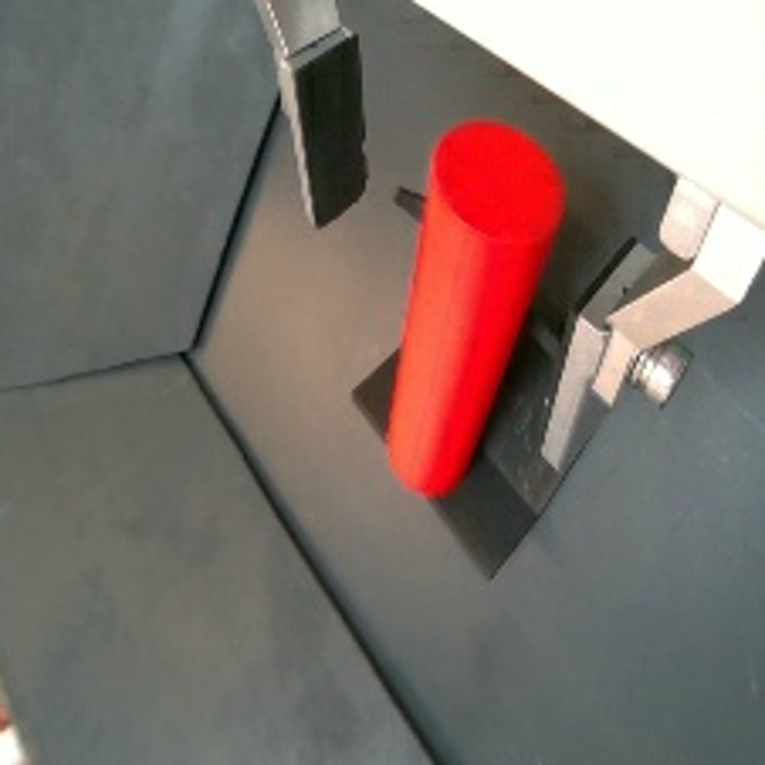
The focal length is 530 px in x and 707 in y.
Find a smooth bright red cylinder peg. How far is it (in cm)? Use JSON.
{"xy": [495, 201], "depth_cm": 18.5}
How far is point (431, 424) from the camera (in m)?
0.255
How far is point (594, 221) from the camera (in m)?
0.283
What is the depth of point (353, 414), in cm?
37.9
